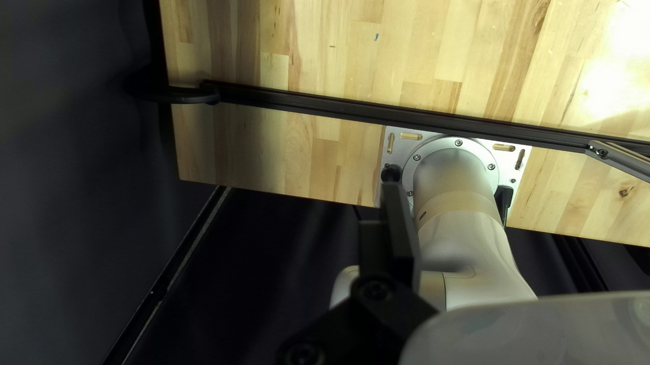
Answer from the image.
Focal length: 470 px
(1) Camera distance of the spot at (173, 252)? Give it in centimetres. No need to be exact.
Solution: 84
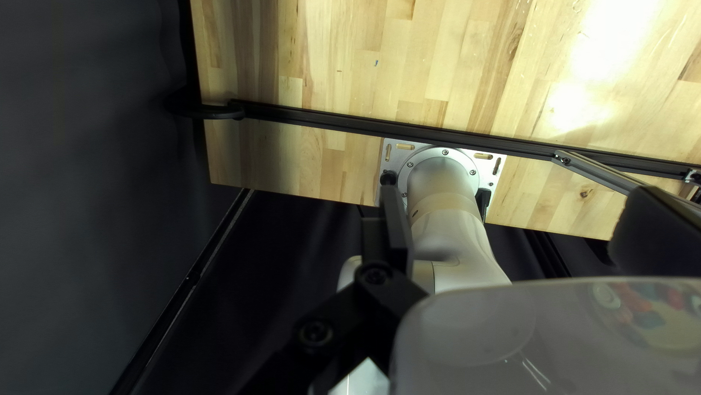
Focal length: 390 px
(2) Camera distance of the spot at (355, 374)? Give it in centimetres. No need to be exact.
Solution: 35
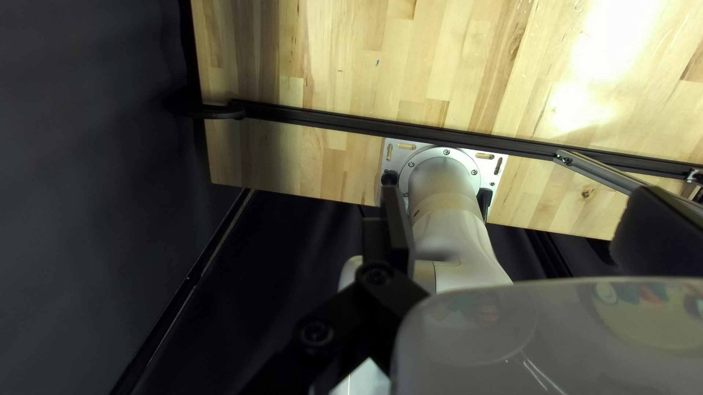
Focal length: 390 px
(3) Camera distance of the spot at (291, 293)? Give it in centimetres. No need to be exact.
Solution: 80
